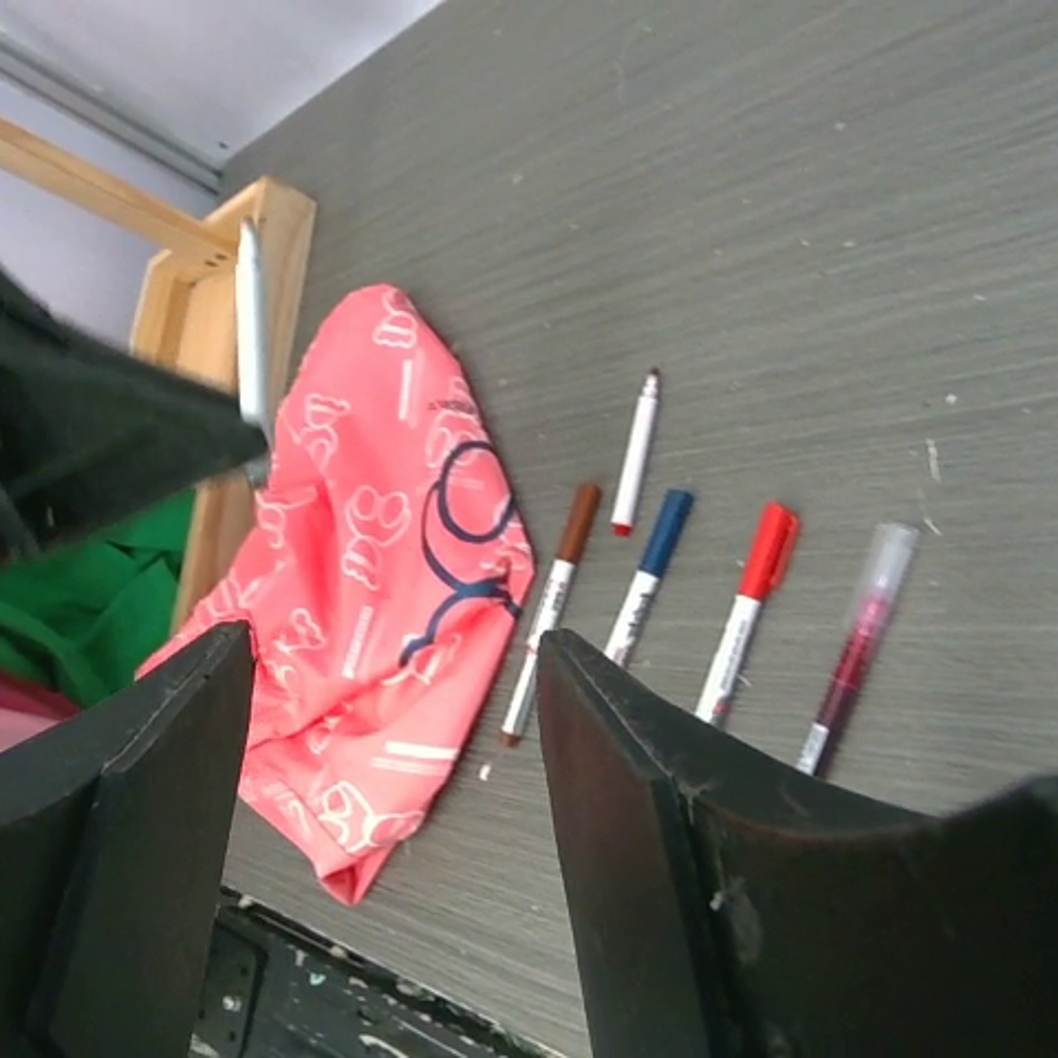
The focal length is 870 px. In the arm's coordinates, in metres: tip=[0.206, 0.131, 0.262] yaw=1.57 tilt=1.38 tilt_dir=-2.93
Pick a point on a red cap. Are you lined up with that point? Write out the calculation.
Red cap: at (772, 549)
Going straight down, the gripper lands at: (926, 780)
Gap right in the picture ≈ -0.036 m
Gap up in the picture ≈ 0.097 m
Picture right, in the arm's axes = (cos(yaw), sin(yaw)) = (cos(1.57), sin(1.57)) = (0.001, 1.000)
Picture up, in the arm's axes = (-sin(yaw), cos(yaw)) = (-1.000, 0.001)
Move = gap right × picture right + gap up × picture up = -0.036 × (0.001, 1.000) + 0.097 × (-1.000, 0.001) = (-0.097, -0.036) m
Goal = tip + move = (0.206, 0.131) + (-0.097, -0.036) = (0.109, 0.095) m
Length of the move = √((-0.097)² + (-0.036)²) = 0.103 m
Lined up (within 0.02 m)? 0.103 ≥ 0.02, so no
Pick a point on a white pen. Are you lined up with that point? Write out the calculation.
White pen: at (644, 419)
Going straight down, the gripper lands at: (926, 780)
Gap right in the picture ≈ -0.087 m
Gap up in the picture ≈ 0.184 m
Picture right, in the arm's axes = (cos(yaw), sin(yaw)) = (cos(1.57), sin(1.57)) = (0.001, 1.000)
Picture up, in the arm's axes = (-sin(yaw), cos(yaw)) = (-1.000, 0.001)
Move = gap right × picture right + gap up × picture up = -0.087 × (0.001, 1.000) + 0.184 × (-1.000, 0.001) = (-0.184, -0.087) m
Goal = tip + move = (0.206, 0.131) + (-0.184, -0.087) = (0.022, 0.044) m
Length of the move = √((-0.184)² + (-0.087)²) = 0.204 m
Lined up (within 0.02 m)? 0.204 ≥ 0.02, so no
